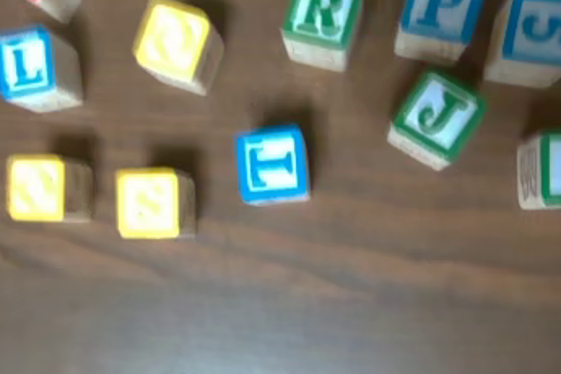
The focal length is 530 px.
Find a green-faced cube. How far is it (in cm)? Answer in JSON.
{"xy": [324, 13], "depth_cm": 23.4}
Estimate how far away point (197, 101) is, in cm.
27.7
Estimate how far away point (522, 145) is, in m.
0.243
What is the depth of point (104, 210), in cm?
28.9
